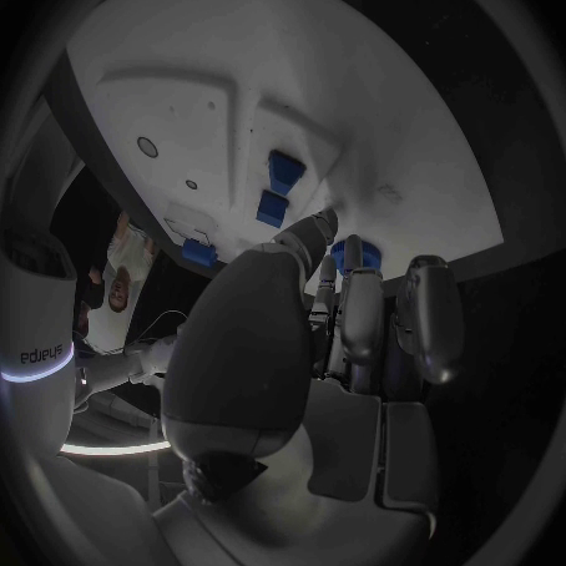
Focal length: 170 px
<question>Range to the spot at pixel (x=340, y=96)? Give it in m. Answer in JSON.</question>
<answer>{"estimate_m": 0.064}</answer>
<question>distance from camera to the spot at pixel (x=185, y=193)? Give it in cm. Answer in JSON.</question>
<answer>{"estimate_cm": 16.6}</answer>
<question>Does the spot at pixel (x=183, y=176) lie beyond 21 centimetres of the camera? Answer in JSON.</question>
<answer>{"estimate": false}</answer>
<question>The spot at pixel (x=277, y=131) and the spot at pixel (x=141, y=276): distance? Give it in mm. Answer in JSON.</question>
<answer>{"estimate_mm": 1921}</answer>
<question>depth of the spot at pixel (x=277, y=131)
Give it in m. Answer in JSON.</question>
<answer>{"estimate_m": 0.085}</answer>
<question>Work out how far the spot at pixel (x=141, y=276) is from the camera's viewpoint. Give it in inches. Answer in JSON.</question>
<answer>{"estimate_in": 54.5}</answer>
